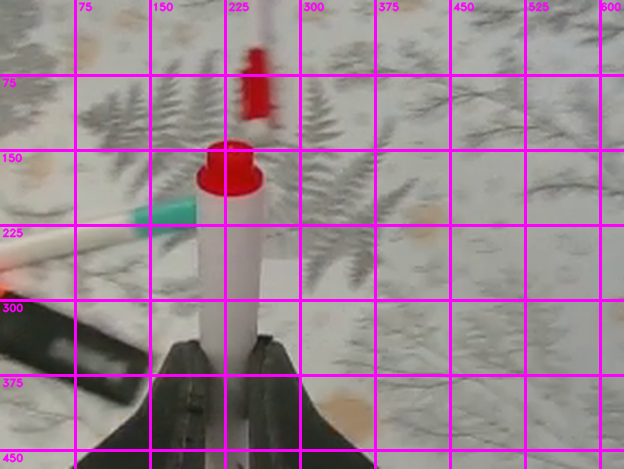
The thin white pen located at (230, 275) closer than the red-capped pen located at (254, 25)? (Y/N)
Y.

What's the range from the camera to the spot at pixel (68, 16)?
406 mm.

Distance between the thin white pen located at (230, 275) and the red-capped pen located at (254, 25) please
265 mm.

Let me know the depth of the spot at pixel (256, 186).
124 mm.

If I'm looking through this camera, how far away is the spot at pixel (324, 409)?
325 mm.

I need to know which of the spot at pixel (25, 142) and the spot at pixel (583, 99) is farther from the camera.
The spot at pixel (25, 142).

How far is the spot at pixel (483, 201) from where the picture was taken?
331 mm.

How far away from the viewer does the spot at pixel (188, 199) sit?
354 mm.

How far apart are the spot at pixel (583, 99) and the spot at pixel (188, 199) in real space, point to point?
159 mm.

